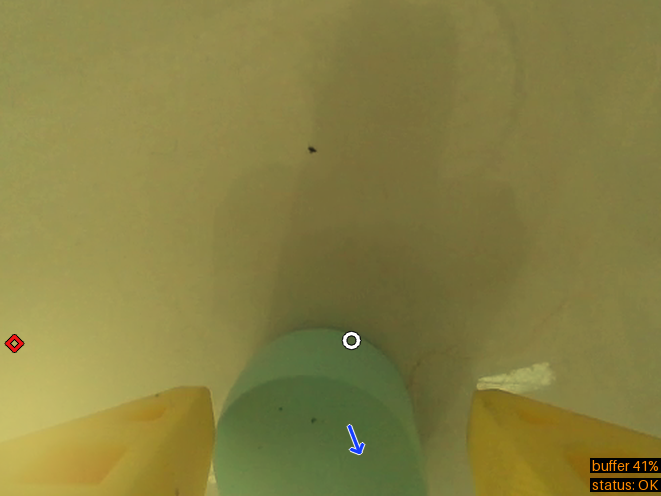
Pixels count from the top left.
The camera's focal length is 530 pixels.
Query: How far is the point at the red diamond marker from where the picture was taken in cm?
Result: 12.8
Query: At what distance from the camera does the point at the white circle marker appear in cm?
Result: 11.3
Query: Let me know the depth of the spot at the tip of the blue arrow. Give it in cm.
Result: 9.8
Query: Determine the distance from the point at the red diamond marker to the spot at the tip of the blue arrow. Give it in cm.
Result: 8.8
